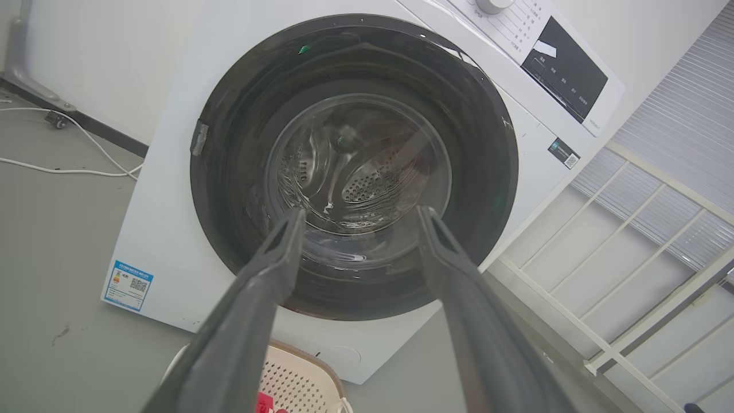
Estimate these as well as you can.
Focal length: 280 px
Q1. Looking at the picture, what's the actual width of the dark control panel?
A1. 8.6 cm

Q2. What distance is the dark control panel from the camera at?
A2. 42.4 cm

